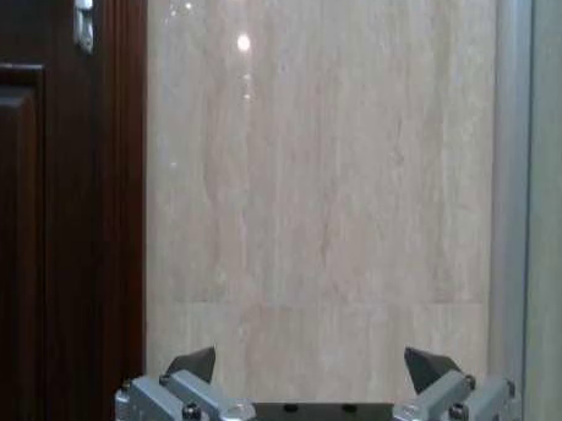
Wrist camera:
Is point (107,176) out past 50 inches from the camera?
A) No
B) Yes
A) No
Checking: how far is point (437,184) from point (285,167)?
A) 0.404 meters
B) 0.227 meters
B) 0.227 meters
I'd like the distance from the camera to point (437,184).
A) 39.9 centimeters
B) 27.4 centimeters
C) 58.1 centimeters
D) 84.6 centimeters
C) 58.1 centimeters
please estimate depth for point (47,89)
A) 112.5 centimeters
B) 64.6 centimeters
B) 64.6 centimeters
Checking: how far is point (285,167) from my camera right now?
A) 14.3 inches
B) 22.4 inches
B) 22.4 inches
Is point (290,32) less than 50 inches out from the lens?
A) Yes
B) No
A) Yes
